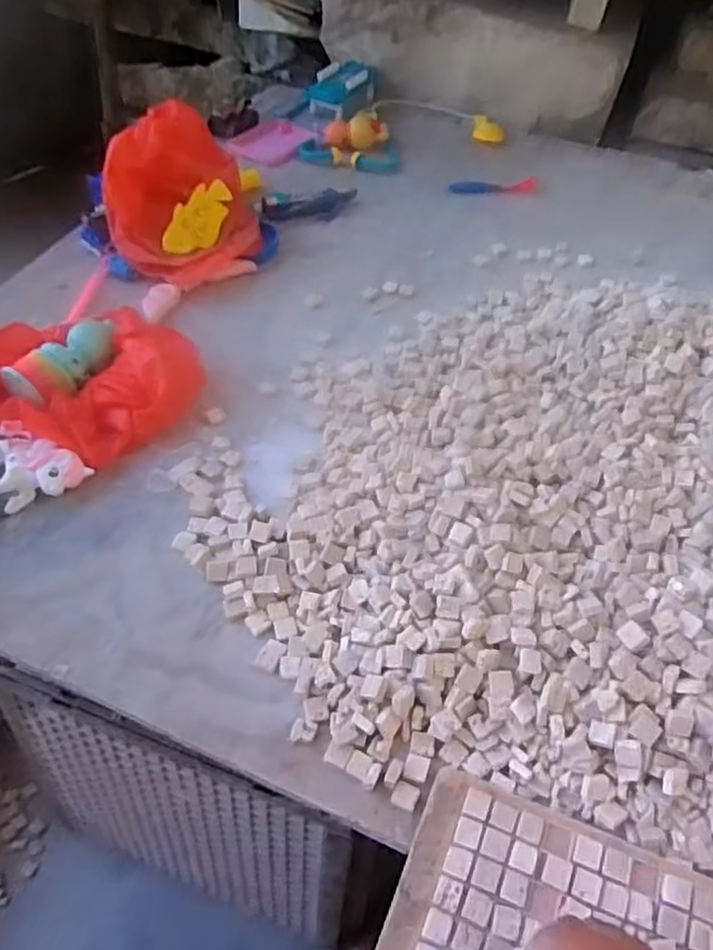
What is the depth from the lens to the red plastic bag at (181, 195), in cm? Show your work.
Edges: (181, 101), (181, 291)
Real size across the view ≈ 21.2 cm
Size in the image = 291 - 101 = 190 px
Focal length ≈ 700 px
Depth = focal length × real size / size in the image = 700 × 21.2 / 190 = 78.1 cm
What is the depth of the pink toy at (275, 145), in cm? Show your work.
Edges: (237, 163), (303, 127)
Real size across the view ≈ 10.8 cm
Size in the image = √((303 - 237)² + (163 - 127)²) = 75 px
Depth = focal length × real size / size in the image = 700 × 10.8 / 75 = 100.8 cm
